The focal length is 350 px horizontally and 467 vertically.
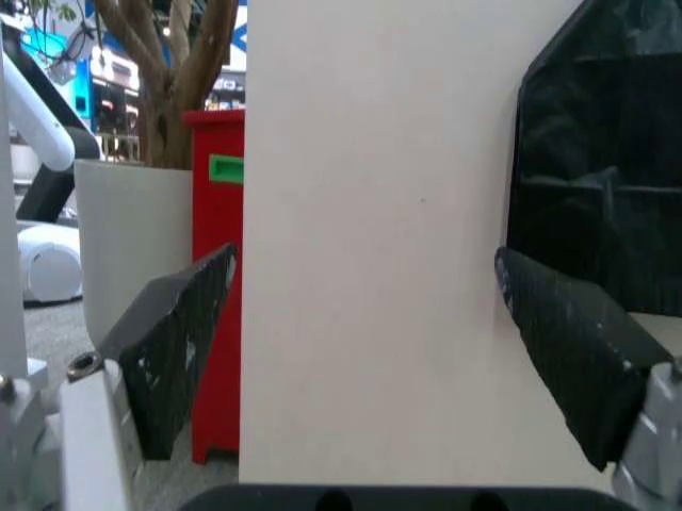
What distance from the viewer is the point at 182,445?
2.703 feet

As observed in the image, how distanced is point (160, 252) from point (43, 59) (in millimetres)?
1530

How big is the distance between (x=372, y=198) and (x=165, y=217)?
1.677 ft

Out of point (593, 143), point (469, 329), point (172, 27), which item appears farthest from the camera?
point (172, 27)

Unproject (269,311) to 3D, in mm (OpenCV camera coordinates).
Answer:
(-115, 64, 562)

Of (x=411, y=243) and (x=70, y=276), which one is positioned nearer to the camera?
(x=411, y=243)

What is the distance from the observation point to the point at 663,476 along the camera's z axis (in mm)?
70

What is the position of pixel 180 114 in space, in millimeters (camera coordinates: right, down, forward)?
(-411, -279, 887)

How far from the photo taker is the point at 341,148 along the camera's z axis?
516 millimetres

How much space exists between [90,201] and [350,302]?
2.130 feet

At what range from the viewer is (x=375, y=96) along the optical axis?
1.642 feet

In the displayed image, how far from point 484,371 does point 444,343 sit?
67 mm

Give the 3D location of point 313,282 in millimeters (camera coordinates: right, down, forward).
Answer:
(-41, 28, 546)

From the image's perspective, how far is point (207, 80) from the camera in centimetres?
90.0

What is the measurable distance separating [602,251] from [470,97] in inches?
8.98

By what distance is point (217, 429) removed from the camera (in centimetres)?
76.6

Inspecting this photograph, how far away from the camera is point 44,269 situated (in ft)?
4.637

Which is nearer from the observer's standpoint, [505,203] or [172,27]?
[505,203]

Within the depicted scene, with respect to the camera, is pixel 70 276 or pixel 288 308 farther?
pixel 70 276

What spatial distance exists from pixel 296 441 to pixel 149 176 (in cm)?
53.2

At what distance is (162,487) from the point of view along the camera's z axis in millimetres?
723

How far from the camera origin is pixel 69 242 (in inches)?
58.99

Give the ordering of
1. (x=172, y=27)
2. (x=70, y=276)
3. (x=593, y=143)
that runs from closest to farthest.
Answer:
(x=593, y=143)
(x=172, y=27)
(x=70, y=276)
